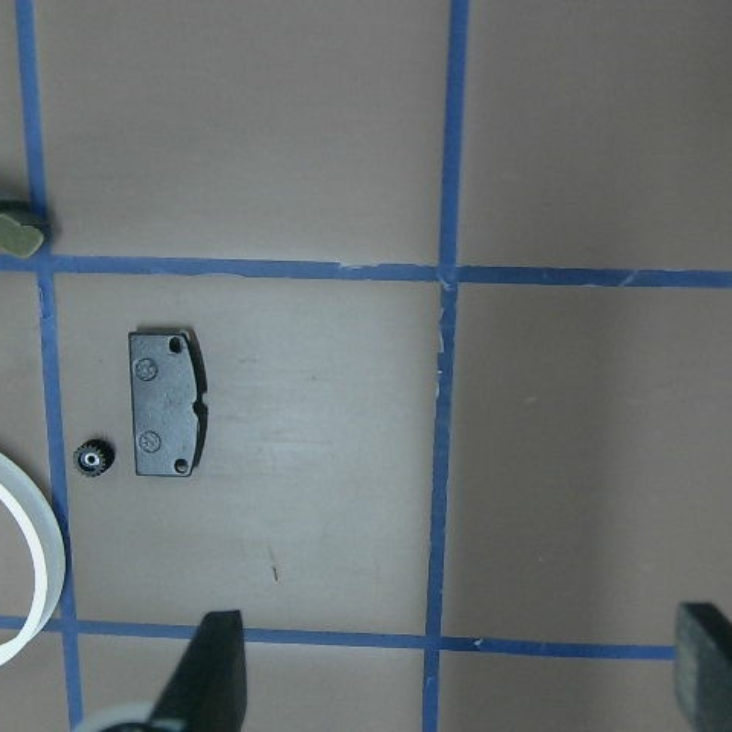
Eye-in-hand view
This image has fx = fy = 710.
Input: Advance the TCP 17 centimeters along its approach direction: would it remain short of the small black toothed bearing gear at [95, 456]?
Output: yep
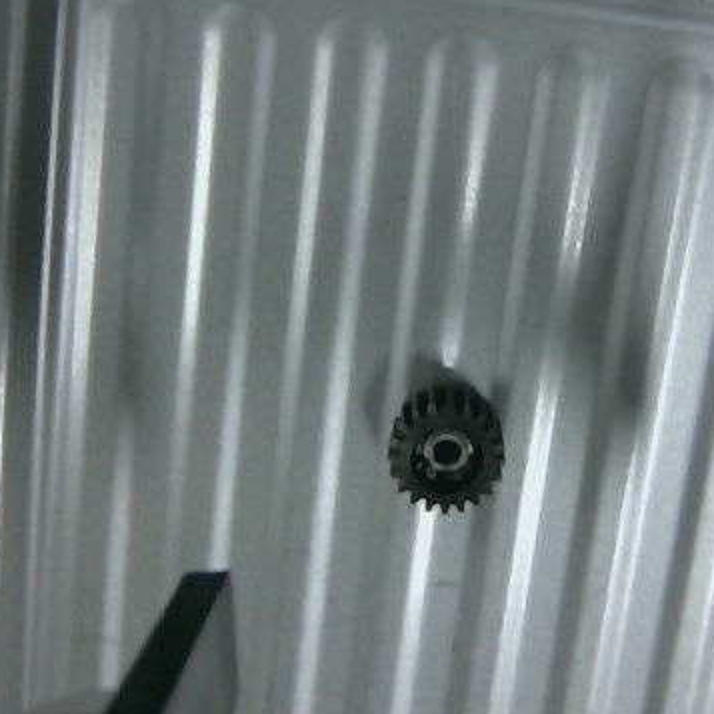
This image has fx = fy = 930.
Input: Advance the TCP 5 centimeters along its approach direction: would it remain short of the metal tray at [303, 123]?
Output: nope
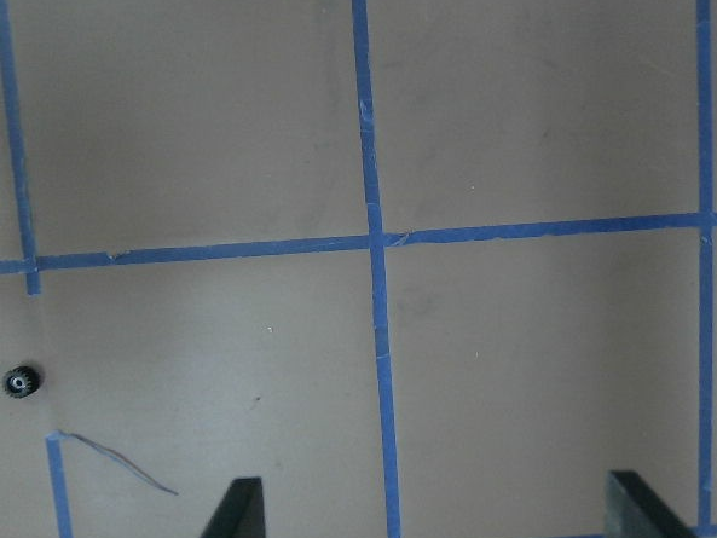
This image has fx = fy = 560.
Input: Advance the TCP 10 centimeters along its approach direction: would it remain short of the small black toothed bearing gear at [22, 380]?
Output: yep
